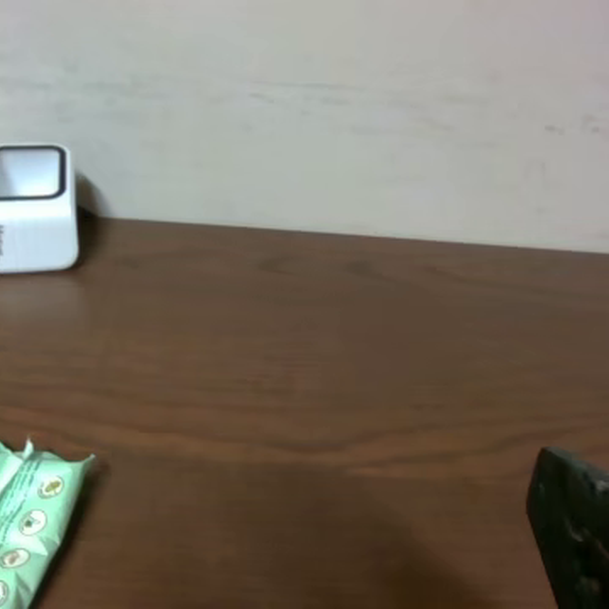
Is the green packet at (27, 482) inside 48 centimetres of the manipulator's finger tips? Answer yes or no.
Yes

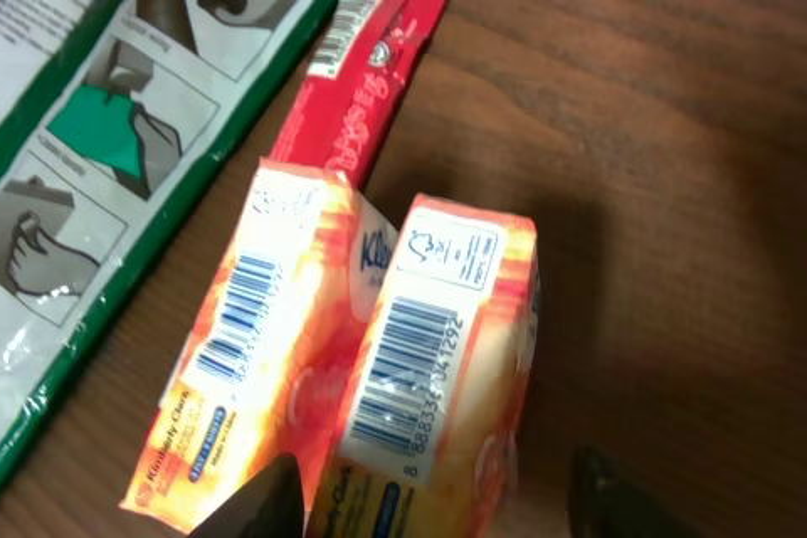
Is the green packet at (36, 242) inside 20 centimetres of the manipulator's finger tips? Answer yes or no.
Yes

